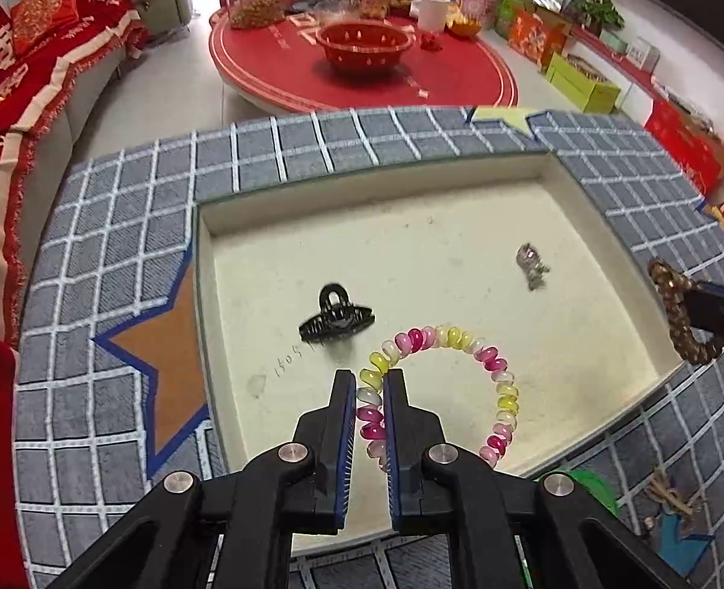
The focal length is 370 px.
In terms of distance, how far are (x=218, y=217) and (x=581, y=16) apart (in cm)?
252.8

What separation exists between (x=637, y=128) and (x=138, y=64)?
7.550ft

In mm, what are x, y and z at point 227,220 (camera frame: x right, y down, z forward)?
(-92, -50, 238)

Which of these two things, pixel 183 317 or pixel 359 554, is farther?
pixel 183 317

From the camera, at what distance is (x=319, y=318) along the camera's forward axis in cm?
21.0

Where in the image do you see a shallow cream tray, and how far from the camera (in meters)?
(385, 186), 0.259 meters

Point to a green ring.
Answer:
(590,488)

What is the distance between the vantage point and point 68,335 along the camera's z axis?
203mm

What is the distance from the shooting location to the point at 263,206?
0.786 feet

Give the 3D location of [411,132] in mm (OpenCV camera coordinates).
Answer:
(47, -154, 328)

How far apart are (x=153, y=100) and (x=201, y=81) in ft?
0.779

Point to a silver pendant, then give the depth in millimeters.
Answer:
(532,265), 242 millimeters

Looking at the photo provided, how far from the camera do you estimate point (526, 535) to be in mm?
62

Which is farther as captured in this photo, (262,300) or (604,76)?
(604,76)

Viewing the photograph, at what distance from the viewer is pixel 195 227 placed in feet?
0.687

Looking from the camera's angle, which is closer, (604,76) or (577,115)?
(577,115)

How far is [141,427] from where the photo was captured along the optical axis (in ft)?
0.590

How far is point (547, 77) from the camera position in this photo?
159.0 cm

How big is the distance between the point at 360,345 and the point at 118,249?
20.1 cm

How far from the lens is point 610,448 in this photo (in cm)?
18.4
